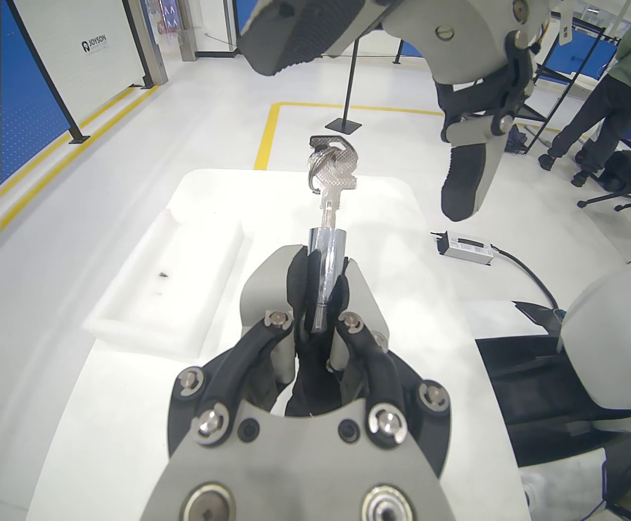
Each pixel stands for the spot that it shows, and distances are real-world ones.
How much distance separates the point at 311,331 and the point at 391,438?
0.06 meters

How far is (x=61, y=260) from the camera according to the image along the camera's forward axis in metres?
1.20

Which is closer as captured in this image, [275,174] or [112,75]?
[275,174]

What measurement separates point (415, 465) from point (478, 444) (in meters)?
0.36

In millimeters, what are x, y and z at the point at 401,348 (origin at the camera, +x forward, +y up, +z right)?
(361, -129, 153)

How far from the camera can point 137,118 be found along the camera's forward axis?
7.696 ft

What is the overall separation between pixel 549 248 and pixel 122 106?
4.18m

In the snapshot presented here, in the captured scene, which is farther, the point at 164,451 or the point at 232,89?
the point at 232,89

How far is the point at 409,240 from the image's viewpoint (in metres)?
0.50

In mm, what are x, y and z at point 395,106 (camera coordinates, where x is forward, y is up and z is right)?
(2694, 1849, 1100)

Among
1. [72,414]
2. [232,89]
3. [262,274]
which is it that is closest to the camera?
[262,274]

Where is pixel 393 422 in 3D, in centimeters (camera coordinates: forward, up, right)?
(5.6, -3.9, 2.2)

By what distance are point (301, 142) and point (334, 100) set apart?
1.17 meters

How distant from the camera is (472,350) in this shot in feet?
1.18

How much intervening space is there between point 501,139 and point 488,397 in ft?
1.20

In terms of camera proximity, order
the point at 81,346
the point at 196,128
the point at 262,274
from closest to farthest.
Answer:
the point at 262,274
the point at 81,346
the point at 196,128

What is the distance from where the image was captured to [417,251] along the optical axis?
1.588 feet

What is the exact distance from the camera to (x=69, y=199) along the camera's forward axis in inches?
59.72

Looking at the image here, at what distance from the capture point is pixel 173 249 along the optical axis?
1.446 ft

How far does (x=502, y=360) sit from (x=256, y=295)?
84.4cm

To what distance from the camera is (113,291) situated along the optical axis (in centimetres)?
34.9

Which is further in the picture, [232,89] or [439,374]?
[232,89]

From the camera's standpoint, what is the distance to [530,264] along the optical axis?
4.309 feet
